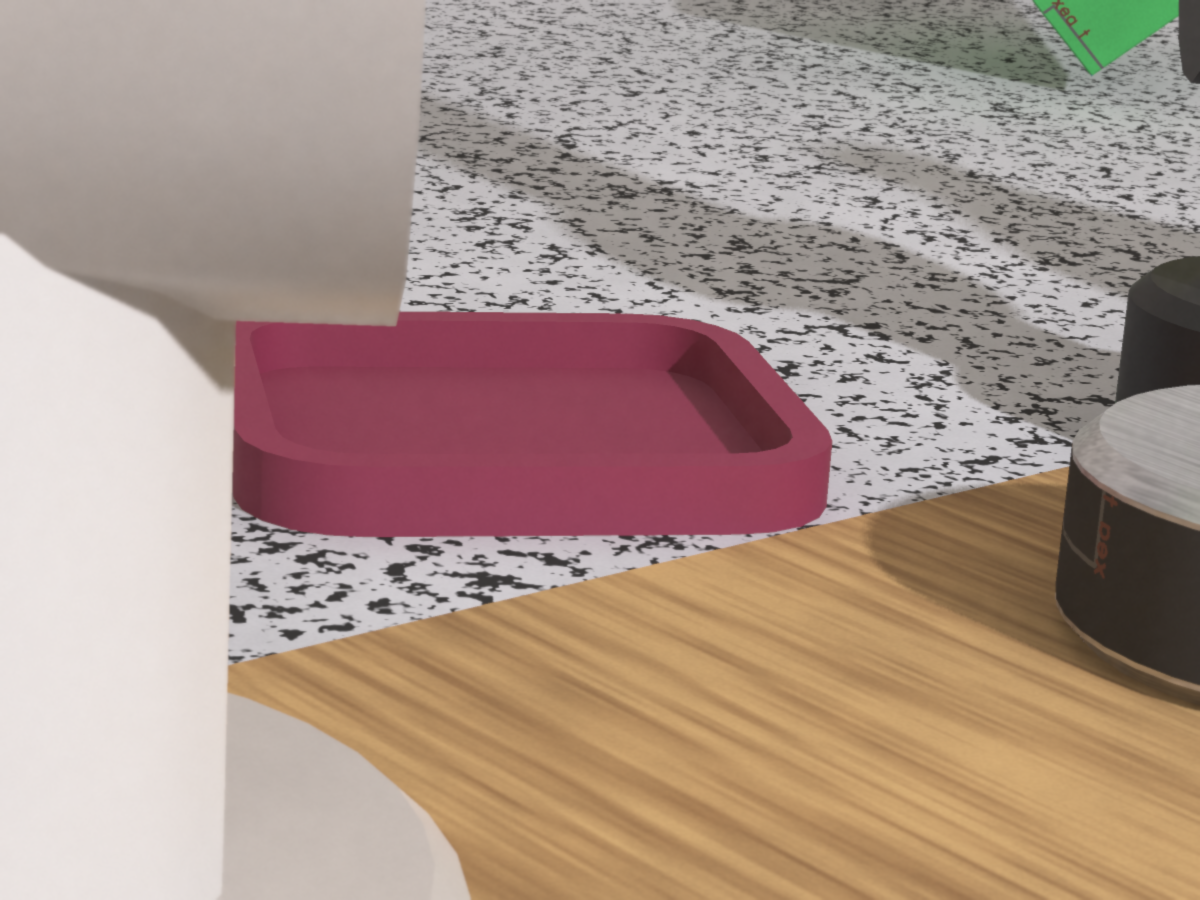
<question>Is the separation between the tray at 520,410 and the camera under 90 cm?</question>
<answer>Yes</answer>
<question>Is the separation between point 398,180 and the camera under 50 cm?</question>
<answer>Yes</answer>
<question>Is the separation between point 936,709 and the camera under 80 cm?</question>
<answer>Yes</answer>
<question>Is the separation between point 463,273 and the camera under 38 cm?</question>
<answer>No</answer>
